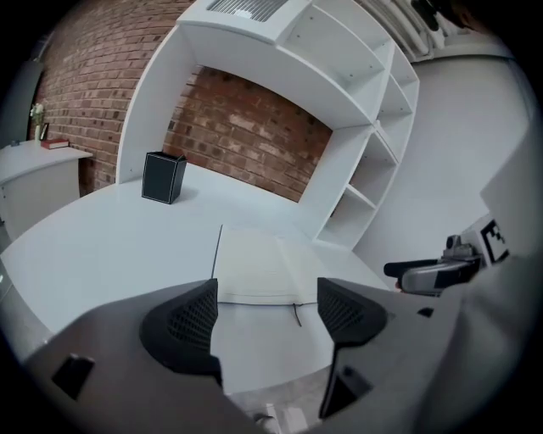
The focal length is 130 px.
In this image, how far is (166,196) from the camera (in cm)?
28.1

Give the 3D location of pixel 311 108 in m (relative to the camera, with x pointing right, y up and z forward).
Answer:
(0.176, 0.472, 0.442)

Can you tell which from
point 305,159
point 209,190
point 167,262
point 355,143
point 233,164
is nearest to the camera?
point 167,262

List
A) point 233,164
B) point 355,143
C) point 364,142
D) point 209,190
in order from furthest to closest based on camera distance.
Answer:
1. point 233,164
2. point 209,190
3. point 355,143
4. point 364,142

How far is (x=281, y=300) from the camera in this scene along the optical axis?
0.191m

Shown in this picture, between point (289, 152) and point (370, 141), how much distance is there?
0.383m

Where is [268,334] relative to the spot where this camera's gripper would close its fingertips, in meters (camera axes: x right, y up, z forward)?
(-0.011, -0.104, 0.026)

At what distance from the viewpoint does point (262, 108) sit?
49.7 centimetres

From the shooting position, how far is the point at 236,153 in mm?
567

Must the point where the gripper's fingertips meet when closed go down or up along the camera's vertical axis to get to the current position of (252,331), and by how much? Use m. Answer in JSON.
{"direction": "down", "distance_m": 0.096}

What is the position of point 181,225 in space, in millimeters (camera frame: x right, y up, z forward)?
(-198, -20, 252)

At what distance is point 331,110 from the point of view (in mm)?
394

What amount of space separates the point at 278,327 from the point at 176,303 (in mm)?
164

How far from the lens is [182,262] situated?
0.586 feet

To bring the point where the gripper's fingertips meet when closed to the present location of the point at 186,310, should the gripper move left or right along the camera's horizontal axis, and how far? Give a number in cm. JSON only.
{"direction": "left", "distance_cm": 5.2}

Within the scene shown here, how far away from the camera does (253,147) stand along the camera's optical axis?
57.4 cm

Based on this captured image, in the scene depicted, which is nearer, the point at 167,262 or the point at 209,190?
the point at 167,262

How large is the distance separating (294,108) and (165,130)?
0.603 meters

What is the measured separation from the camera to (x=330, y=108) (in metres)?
0.388

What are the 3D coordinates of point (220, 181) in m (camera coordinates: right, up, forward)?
(-0.225, 0.156, 0.535)

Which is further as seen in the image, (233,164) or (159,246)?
(233,164)

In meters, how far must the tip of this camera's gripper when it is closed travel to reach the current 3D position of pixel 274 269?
0.158

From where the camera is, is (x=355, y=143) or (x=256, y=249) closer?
(x=256, y=249)

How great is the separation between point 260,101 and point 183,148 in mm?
428

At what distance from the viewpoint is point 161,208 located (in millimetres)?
262

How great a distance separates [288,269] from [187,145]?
0.666m

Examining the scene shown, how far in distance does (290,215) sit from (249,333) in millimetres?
596
